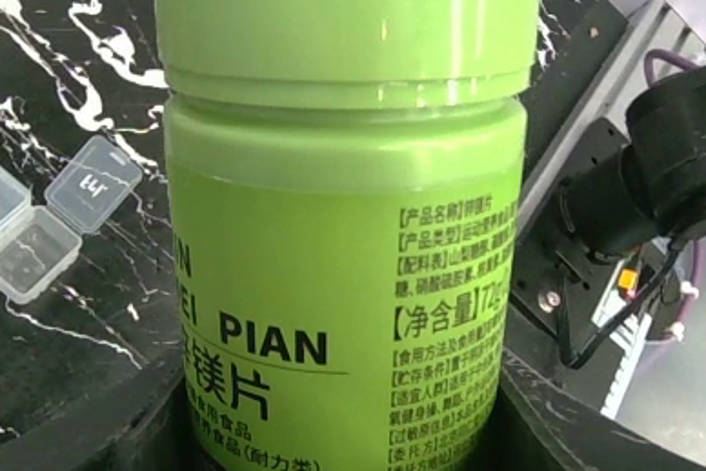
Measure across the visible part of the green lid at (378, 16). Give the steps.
Real size ≈ 4.5 cm
Edge pixels: (157, 16), (535, 16)
Size in pixels = 535 - 157 = 378 px
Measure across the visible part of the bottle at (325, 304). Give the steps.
Real size ≈ 4.4 cm
Edge pixels: (181, 304), (504, 304)
Size in pixels = 504 - 181 = 323 px
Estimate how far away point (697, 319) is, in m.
0.530
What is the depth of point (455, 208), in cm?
8.3
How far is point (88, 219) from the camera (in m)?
0.319
